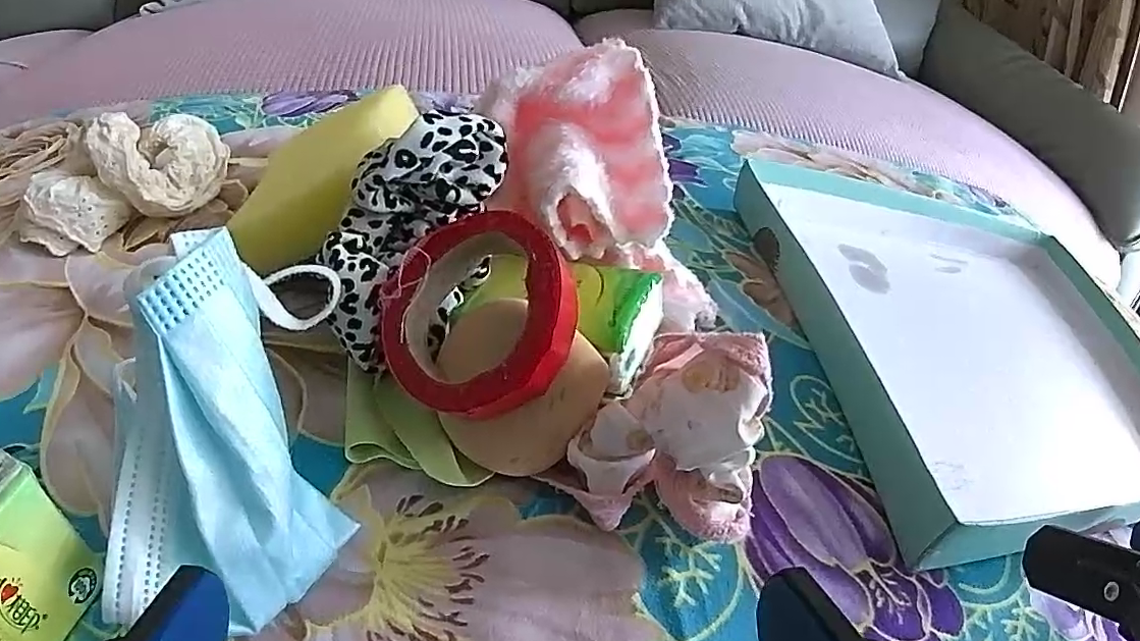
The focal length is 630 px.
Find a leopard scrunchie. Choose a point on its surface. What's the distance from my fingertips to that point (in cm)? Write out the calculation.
Where the fingertips would meet: pixel (487, 557), depth: about 13.1 cm
Leopard scrunchie: pixel (412, 193), depth: about 19.1 cm
Forward = object depth - fingertip depth = 19.1 - 13.1 = 6.0 cm
Right of the fingertips: about -2.4 cm
Down from the fingertips: about -9.9 cm
Straight-line distance = sqrt(forward^2 + right^2 + down^2) = sqrt(6.0^2 + (-2.4)^2 + (-9.9)^2) = 11.8 cm
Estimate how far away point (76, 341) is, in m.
0.212
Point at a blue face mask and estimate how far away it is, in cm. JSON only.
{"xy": [208, 406], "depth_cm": 12.6}
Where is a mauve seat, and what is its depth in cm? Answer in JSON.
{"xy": [310, 30], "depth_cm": 53.3}
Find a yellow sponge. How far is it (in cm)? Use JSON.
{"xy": [318, 170], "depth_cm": 22.3}
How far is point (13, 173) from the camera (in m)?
0.301
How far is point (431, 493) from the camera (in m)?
0.183
